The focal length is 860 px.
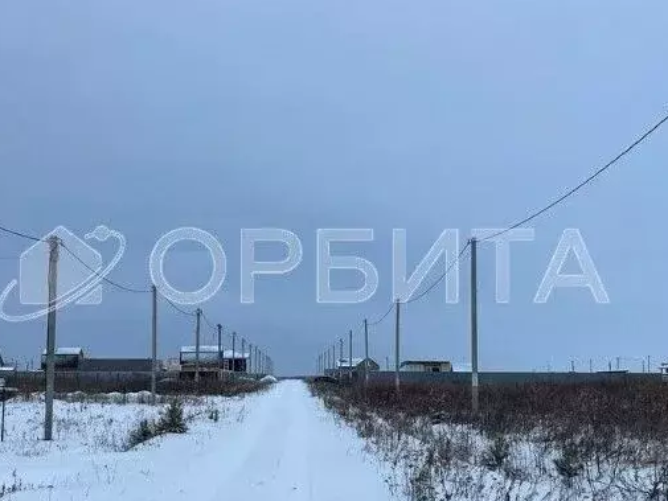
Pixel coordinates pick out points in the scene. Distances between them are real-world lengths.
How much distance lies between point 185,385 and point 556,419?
157ft

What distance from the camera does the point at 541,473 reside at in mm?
11430

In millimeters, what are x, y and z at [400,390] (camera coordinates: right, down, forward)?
(3004, 6414, 39461)

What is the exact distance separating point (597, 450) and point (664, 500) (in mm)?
3592

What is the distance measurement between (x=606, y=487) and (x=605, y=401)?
1170 centimetres

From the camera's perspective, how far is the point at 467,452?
13669 mm

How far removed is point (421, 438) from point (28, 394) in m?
32.8

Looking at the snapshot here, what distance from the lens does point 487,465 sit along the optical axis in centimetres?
1208

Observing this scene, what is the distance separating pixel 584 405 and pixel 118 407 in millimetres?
20720

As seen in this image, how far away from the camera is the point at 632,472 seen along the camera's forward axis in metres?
10.7

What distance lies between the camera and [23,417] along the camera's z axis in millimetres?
28068

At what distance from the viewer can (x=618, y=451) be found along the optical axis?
1208 centimetres

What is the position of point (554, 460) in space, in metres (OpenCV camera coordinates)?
(2.79, 2.67, 10.99)

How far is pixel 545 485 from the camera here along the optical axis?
10.4 meters

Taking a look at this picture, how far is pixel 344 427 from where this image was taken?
24382 millimetres

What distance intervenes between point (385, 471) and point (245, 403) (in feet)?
94.7

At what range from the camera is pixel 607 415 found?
1688 cm

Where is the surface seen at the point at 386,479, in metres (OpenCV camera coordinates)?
(0.74, 3.23, 12.16)
